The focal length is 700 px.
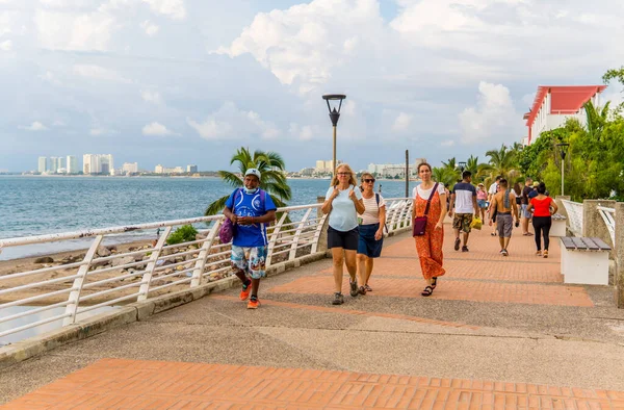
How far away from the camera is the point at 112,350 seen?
6422 mm

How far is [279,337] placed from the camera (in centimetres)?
685

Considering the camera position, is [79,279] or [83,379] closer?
[83,379]

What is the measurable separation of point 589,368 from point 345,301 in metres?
3.77

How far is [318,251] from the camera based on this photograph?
14820 millimetres

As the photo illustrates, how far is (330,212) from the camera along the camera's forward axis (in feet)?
28.9

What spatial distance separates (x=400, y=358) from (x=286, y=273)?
6.16 meters

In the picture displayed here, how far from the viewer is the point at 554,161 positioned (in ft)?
147

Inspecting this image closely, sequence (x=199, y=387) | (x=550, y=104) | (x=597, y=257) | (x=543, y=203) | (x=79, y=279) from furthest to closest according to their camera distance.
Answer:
(x=550, y=104)
(x=543, y=203)
(x=597, y=257)
(x=79, y=279)
(x=199, y=387)

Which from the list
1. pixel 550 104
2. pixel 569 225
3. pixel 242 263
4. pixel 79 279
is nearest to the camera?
pixel 79 279

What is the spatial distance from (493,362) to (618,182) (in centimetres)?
3391

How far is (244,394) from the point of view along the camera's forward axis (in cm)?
504

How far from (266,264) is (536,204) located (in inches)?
252

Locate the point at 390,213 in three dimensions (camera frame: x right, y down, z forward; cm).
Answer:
(269, 30, 2380)

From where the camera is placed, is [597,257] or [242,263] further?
[597,257]

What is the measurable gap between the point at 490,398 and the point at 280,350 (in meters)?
2.10

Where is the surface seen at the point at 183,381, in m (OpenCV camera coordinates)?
(-1.00, 1.37, 5.39)

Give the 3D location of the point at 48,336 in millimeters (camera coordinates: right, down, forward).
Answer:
(-2445, 1220, 6445)

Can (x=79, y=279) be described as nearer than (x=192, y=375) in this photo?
No

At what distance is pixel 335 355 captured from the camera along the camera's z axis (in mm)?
6172

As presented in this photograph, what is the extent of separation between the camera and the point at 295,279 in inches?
442

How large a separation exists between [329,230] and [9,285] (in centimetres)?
2213

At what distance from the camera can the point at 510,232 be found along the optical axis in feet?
51.1
